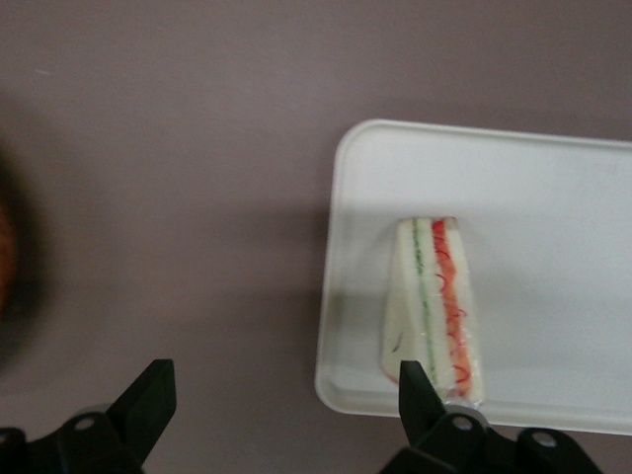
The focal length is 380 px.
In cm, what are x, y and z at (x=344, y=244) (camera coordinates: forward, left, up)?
(33.0, -2.2, -0.2)

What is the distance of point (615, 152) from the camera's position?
311 mm

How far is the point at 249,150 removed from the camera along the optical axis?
31.4cm

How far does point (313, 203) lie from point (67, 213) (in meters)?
0.211

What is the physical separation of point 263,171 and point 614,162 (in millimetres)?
290

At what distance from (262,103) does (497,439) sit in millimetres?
277

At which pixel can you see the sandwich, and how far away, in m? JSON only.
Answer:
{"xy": [434, 301], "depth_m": 0.280}

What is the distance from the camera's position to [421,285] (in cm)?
28.8

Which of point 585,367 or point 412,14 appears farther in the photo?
point 585,367

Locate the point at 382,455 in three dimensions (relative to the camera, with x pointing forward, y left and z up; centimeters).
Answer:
(38.3, -6.4, -21.5)

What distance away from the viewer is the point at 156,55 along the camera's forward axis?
0.298 m

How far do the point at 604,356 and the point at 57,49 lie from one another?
53.9cm

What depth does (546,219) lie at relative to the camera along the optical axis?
325mm

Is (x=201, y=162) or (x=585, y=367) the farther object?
(x=585, y=367)

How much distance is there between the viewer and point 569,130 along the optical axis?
0.308 metres

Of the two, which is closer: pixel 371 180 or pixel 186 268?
pixel 371 180

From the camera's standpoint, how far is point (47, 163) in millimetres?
317

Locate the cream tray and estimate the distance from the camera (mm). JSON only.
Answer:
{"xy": [553, 248], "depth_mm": 331}

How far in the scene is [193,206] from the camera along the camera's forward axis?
0.326m
